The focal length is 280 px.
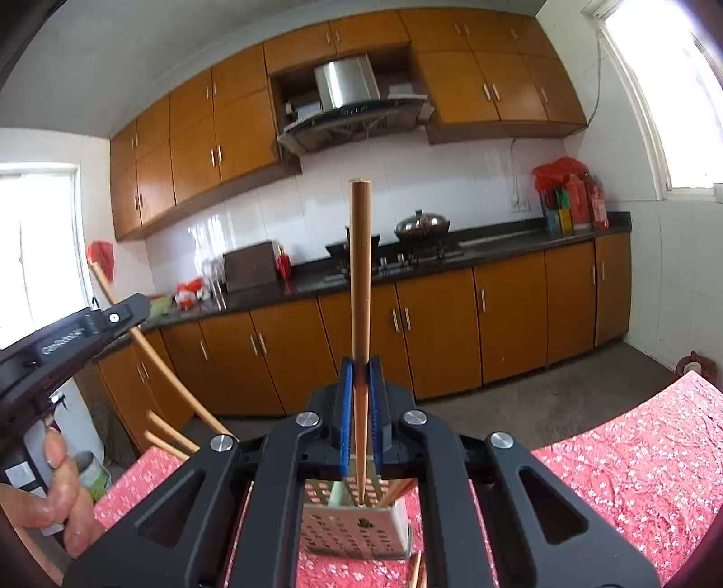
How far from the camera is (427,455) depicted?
2.43 inches

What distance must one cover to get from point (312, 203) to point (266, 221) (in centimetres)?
35.8

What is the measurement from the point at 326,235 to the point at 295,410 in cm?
114.0

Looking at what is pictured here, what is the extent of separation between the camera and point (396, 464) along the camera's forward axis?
2.53 inches

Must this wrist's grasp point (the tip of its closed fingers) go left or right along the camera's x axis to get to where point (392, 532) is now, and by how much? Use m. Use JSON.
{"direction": "right", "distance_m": 0.029}

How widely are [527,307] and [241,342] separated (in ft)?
5.090

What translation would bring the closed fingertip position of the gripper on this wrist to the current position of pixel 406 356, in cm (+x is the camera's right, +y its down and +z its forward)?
(22.7, 28.3, 125.4)

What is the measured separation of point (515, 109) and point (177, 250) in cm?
272.2

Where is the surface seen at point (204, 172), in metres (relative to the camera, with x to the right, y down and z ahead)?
(-1.001, -0.772, 1.453)

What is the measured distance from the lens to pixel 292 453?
0.062 m

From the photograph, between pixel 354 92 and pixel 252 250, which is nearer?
pixel 354 92

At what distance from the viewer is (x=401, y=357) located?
138.5cm

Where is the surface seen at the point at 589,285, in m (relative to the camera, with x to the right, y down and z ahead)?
(1.299, -0.049, 1.192)

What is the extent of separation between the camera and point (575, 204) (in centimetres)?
130.5

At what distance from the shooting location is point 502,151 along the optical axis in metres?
1.610

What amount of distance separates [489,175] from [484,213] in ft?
0.917

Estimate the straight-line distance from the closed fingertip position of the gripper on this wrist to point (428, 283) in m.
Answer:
1.203

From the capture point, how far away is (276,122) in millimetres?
1375

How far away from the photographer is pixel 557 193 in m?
1.483

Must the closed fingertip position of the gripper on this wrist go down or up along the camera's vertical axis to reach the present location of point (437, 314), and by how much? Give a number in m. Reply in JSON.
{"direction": "down", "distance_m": 0.062}

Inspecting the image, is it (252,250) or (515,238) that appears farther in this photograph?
(252,250)

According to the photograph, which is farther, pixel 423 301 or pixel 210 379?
pixel 210 379

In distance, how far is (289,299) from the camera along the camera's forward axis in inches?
53.51

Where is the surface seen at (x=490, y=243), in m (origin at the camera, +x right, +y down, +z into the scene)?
(0.780, -0.306, 1.543)

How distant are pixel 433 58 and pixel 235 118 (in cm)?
126.7
